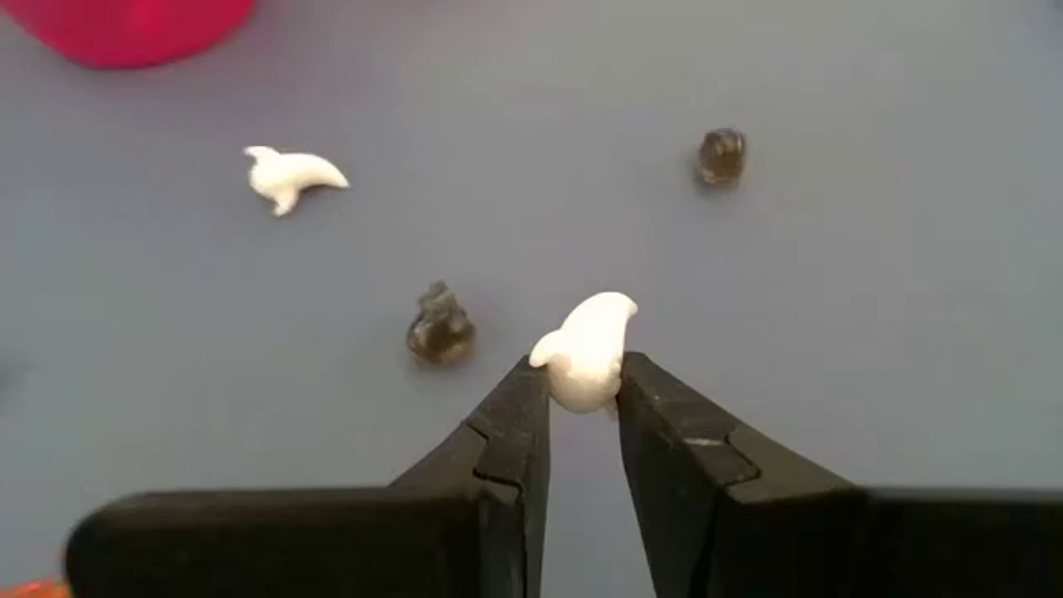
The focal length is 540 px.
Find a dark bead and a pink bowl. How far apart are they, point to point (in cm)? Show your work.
Dark bead: pixel (440, 338), depth ≈ 16.3 cm
Pink bowl: pixel (112, 34), depth ≈ 21.1 cm
Offset in the image plane ≈ 18.0 cm
Depth offset = 21.1 − 16.3 = 4.8 cm
Total distance = √(offset in the image plane² + depth offset²) = √(18.0² + 4.8²) = 18.6 cm
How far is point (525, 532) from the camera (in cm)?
6.9
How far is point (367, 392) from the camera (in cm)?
16.4
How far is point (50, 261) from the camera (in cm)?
18.2
